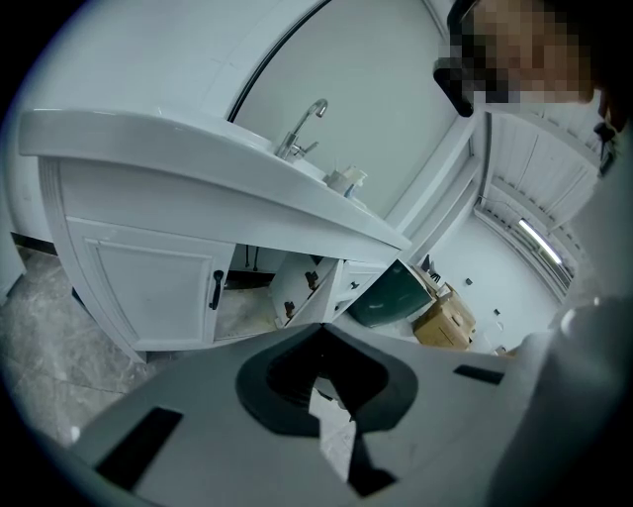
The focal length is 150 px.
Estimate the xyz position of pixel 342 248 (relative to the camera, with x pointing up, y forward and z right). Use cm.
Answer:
(0.6, 37.0, 5.5)

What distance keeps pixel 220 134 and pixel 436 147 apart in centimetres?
195.0

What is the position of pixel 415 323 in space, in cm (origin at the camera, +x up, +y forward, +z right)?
(-100.2, 172.8, 130.9)

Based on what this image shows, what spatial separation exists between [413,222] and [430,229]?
41.1 centimetres

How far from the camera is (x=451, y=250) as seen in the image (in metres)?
3.159

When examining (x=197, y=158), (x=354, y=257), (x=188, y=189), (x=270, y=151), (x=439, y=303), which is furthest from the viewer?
(x=439, y=303)

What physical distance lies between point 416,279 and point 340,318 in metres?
0.682

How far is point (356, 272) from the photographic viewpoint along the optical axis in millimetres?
488

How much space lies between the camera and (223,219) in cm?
18.2

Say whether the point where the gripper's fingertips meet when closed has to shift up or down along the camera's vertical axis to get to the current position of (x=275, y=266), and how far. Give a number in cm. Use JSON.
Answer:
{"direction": "down", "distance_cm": 4.0}

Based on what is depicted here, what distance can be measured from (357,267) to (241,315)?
49.5cm

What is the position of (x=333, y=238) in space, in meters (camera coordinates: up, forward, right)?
(0.027, 0.325, 0.029)

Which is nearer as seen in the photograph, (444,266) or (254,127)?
(254,127)

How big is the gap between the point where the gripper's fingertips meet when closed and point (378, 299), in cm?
103.1

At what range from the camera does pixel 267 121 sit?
21.23 inches

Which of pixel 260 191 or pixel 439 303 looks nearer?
pixel 260 191

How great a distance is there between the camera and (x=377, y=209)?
136.4 cm

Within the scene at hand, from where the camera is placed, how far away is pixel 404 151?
3.330 ft

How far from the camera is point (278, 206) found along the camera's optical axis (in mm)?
211

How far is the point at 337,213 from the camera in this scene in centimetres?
25.5

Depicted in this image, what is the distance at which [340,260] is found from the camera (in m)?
0.408

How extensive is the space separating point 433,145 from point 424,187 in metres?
0.471

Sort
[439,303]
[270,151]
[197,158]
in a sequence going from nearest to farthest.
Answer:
[197,158], [270,151], [439,303]

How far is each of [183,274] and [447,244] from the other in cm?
468.2

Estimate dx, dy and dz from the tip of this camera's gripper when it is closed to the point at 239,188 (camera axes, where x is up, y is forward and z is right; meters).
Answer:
(0.122, 0.037, -0.098)

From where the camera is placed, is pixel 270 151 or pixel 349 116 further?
pixel 349 116

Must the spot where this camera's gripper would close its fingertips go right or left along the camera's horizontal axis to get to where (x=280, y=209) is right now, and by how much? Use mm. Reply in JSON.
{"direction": "left", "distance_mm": 68}
